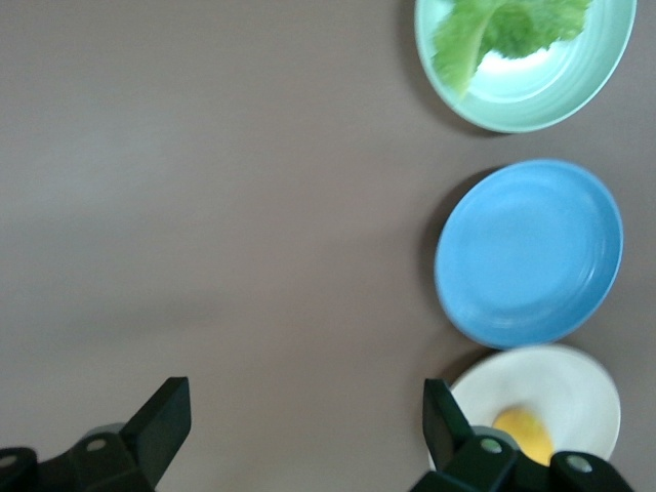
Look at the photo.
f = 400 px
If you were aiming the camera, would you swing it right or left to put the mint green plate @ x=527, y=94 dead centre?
right
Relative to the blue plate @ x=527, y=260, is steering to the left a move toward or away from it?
away from
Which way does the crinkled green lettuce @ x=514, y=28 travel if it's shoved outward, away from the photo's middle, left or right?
right
